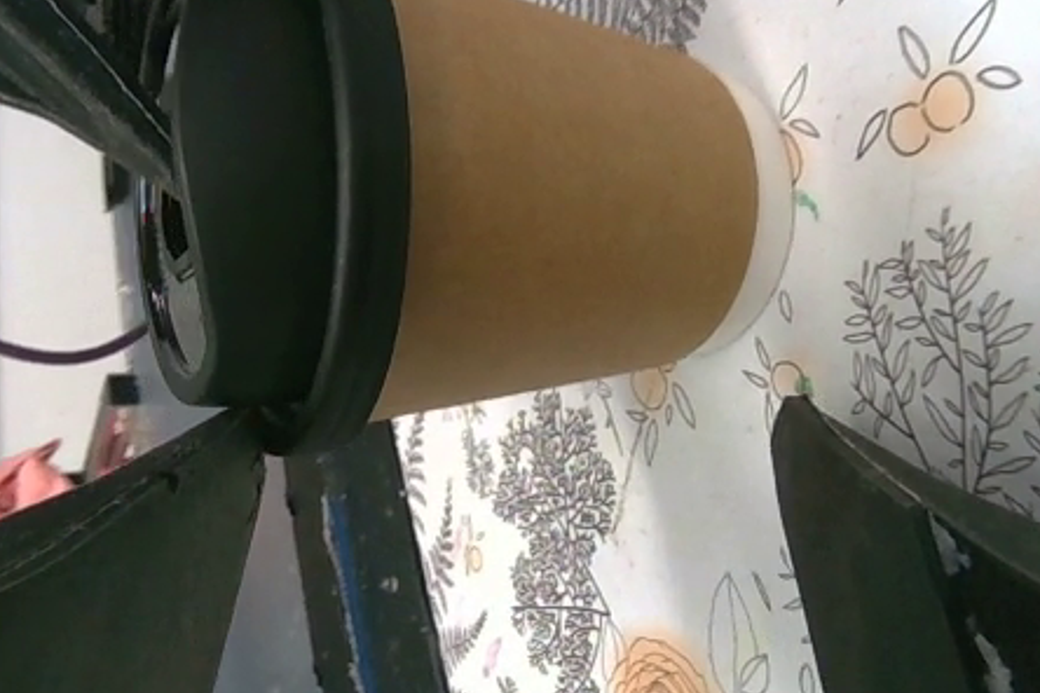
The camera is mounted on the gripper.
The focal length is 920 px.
To keep a tool well away from the lid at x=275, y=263, on which side of the takeout coffee cup should it wait, left or right in the image?
=> Right.
Packing a shelf left to right in the order shown in the photo, does the lid go in after or before the takeout coffee cup?
=> Before.
